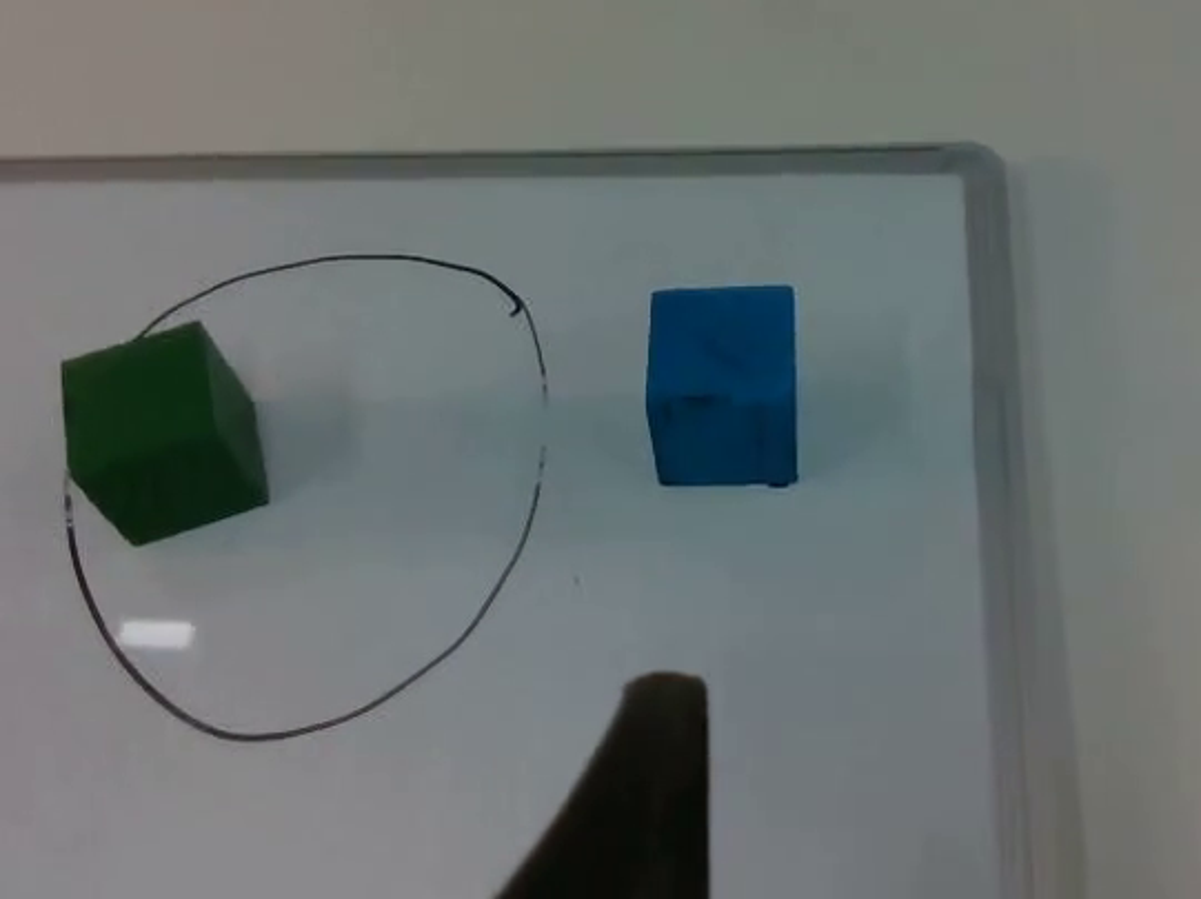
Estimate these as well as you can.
> What is the length of the blue cube @ [722, 387] at its widest or tallest, whichever is longer, in inches?
2.7
> For a two-finger grasp, how wide is the blue cube @ [722, 387], in inches?
1.9
